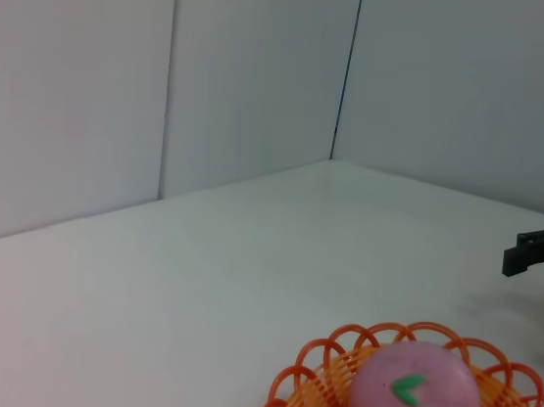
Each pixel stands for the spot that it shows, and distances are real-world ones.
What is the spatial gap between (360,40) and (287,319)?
55.0 cm

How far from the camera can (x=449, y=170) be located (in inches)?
33.21

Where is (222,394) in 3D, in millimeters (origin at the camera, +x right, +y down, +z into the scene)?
(-27, 107, 333)

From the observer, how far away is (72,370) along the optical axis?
0.336 m

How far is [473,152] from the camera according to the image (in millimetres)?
824

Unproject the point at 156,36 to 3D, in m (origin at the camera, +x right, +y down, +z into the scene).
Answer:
(-0.108, -0.156, 0.562)

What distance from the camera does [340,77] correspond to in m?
0.868

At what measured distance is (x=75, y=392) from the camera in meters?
0.319

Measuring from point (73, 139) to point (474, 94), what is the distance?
53.5 centimetres

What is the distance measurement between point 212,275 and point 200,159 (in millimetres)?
221

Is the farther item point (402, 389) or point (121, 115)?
point (121, 115)

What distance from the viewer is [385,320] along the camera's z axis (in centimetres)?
44.5

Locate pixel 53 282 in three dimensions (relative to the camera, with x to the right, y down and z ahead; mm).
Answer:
(-158, 57, 433)

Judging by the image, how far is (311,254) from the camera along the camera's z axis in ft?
1.800

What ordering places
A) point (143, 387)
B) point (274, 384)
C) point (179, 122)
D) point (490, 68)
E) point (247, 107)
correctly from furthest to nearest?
point (490, 68) → point (247, 107) → point (179, 122) → point (143, 387) → point (274, 384)

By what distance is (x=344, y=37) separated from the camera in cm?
84.2

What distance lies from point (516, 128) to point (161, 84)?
18.75 inches

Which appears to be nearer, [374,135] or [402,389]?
[402,389]

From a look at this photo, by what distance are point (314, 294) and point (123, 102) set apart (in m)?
0.253

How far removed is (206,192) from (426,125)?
34.6 centimetres

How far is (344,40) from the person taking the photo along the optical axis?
84.5cm

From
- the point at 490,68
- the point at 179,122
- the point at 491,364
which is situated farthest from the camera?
the point at 490,68

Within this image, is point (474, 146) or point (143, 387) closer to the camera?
point (143, 387)
